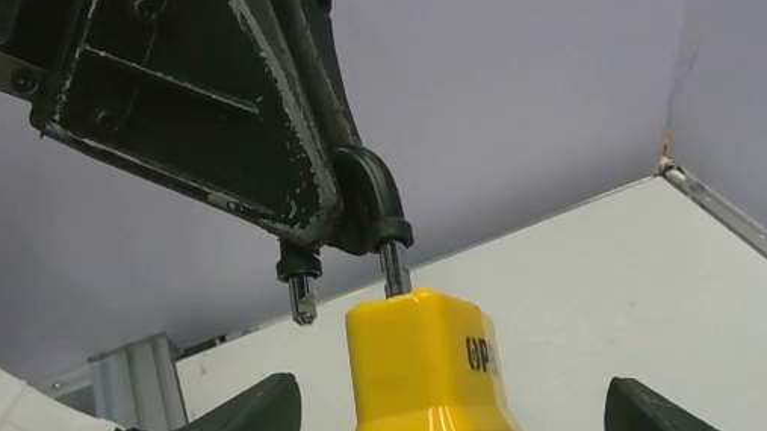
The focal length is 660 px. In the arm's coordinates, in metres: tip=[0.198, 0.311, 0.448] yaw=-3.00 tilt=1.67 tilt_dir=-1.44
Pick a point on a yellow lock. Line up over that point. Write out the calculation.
Yellow lock: pixel (434, 418)
Going straight down, the gripper lands at: (450, 391)
Gap right in the picture ≈ -0.001 m
Gap up in the picture ≈ -0.020 m
Picture right, in the arm's axes = (cos(yaw), sin(yaw)) = (cos(-3.00), sin(-3.00)) = (-0.990, -0.141)
Picture up, in the arm's axes = (-sin(yaw), cos(yaw)) = (0.141, -0.990)
Move = gap right × picture right + gap up × picture up = -0.001 × (-0.990, -0.141) + (-0.020) × (0.141, -0.990) = (-0.002, 0.020) m
Goal = tip + move = (0.198, 0.311) + (-0.002, 0.020) = (0.196, 0.331) m
Distance to move = √((-0.002)² + 0.020²) = 0.02010 m
Lined up already (within 0.02 m)? 0.02010 ≥ 0.02, so no
